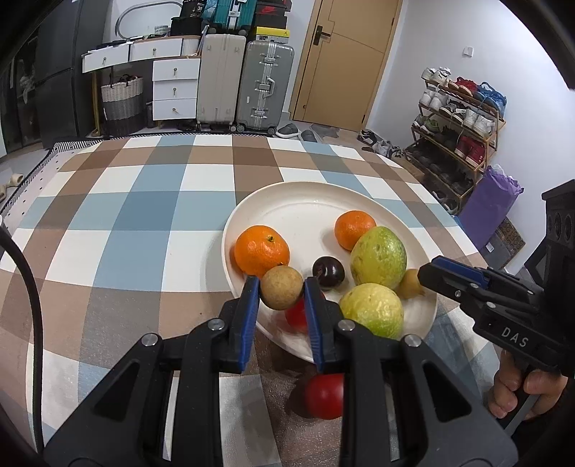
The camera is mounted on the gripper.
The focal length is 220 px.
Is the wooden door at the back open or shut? The wooden door is shut.
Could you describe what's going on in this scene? A black gripper is holding a small round brownish fruit above a white plate with various other fruits on it. The plate sits on a table with a checked cloth, and a red fruit lies on the cloth nearby. Behind the table are suitcases, white drawers, a wooden door and a rack of shoes.
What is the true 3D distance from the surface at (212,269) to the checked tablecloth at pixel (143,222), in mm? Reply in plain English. That's roughly 109 millimeters.
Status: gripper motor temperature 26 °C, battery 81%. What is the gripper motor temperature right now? The gripper motor temperature is 26 °C.
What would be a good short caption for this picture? Gripper picking up fruit at a plate
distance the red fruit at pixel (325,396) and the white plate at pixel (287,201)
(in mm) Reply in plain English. About 224 millimeters apart.
